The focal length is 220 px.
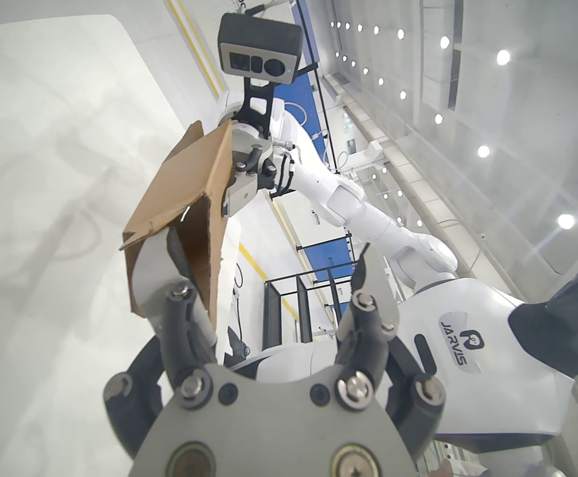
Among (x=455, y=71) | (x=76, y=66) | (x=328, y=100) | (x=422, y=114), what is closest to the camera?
(x=76, y=66)

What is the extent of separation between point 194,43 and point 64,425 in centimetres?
303.0

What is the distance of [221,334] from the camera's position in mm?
494

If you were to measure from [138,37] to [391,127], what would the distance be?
5.436m

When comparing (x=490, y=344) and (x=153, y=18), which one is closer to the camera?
(x=490, y=344)

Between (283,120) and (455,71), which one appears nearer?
(283,120)

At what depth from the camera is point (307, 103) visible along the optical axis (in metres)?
2.505

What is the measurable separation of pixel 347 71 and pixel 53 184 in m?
7.375

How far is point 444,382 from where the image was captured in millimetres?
329

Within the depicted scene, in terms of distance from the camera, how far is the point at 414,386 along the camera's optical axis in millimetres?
67

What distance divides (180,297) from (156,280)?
1.4cm

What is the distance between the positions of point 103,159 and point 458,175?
504.1 centimetres

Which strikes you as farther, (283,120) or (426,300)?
(426,300)

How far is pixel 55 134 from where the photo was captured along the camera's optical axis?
242 millimetres

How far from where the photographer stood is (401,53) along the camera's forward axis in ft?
13.017

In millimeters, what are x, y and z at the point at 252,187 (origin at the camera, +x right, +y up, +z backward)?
(-21, 48, -191)

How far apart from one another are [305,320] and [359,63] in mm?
6349

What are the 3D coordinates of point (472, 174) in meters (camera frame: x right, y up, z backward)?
(3.350, 1.157, -3.512)

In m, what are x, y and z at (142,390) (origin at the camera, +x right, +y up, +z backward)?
(-0.044, -0.049, -0.068)

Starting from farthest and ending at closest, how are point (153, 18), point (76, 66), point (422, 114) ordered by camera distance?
1. point (422, 114)
2. point (153, 18)
3. point (76, 66)

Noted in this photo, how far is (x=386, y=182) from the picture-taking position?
5399mm

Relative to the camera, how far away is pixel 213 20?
2021 millimetres

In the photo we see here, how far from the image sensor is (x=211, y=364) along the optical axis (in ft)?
0.212
